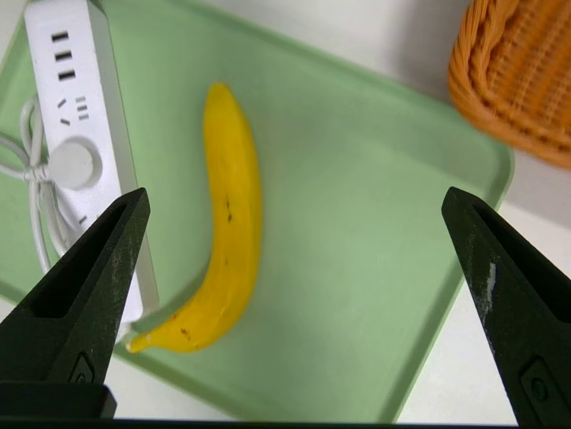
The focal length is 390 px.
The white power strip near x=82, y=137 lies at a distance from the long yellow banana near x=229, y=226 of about 4.8 inches.
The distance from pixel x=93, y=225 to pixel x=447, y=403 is 11.3 inches.
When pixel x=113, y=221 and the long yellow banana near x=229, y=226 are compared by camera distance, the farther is the long yellow banana near x=229, y=226.
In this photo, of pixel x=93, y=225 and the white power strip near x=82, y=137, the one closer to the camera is pixel x=93, y=225.
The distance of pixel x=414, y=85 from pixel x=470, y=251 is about 8.5 inches.
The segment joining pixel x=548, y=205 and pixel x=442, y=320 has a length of 4.5 inches.
